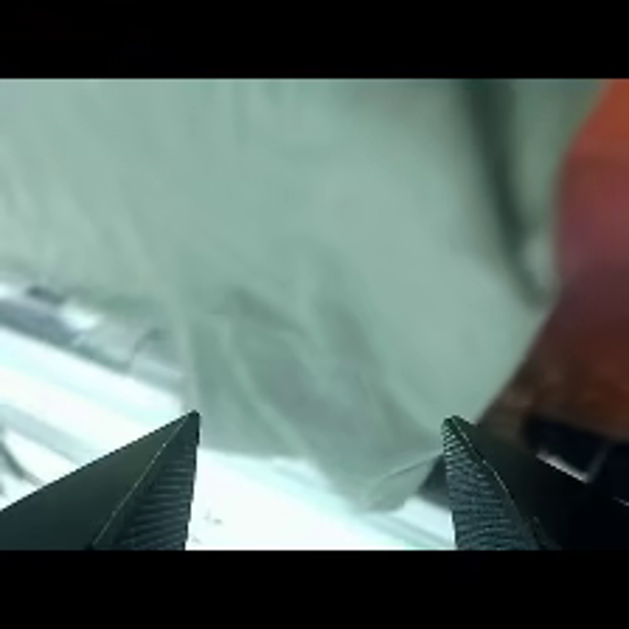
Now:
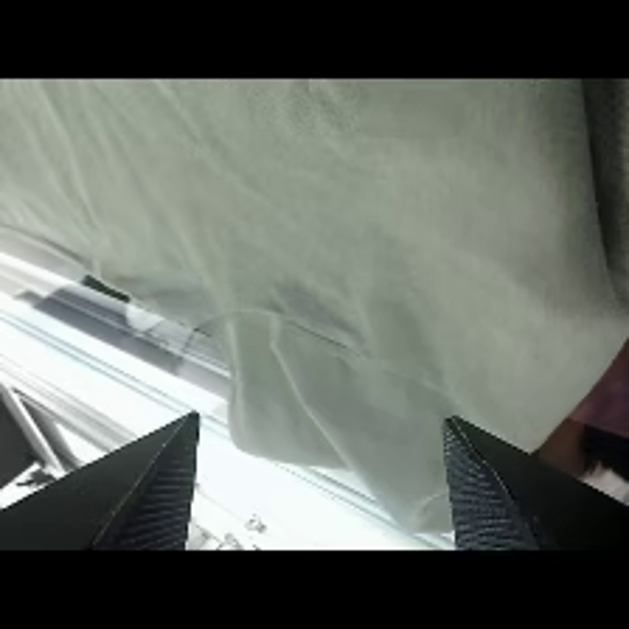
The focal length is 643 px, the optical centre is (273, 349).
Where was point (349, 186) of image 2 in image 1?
[292, 201]
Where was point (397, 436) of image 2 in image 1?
[344, 424]
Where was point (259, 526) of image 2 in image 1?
[215, 520]
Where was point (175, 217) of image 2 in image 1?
[124, 231]
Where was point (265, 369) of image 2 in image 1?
[217, 370]
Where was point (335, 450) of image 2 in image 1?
[287, 443]
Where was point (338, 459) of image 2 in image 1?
[289, 451]
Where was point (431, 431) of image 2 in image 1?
[374, 417]
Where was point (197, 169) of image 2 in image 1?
[146, 186]
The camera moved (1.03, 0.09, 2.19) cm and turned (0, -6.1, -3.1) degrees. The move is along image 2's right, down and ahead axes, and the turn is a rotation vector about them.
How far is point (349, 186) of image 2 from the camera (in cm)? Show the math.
Match in image 1: (292, 201)
Lens distortion: small
With the camera's turn undone = (292, 201) rotated by (0, 6.1, 3.1) degrees = (369, 203)
Disparity in x = 369 - 349 = 20 px
Pixels from centre = 369 - 273 = 96 px
Depth = (focal length * move right - pixels from centre * move ahead) / disparity = (643 * 1.03 - 96 * 2.19) / 20 = (662.29 - 210.24) / 20 = 452.05 / 20 = 22.6 cm
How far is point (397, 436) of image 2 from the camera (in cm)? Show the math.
Match in image 1: (344, 424)
Lens distortion: small
With the camera's turn undone = (344, 424) rotated by (0, 6.1, 3.1) degrees = (410, 431)
Disparity in x = 410 - 397 = 13 px
Pixels from centre = 410 - 273 = 137 px
Depth = (focal length * move right - pixels from centre * move ahead) / disparity = (643 * 1.03 - 137 * 2.19) / 13 = (662.29 - 300.03) / 13 = 362.26 / 13 = 27.9 cm
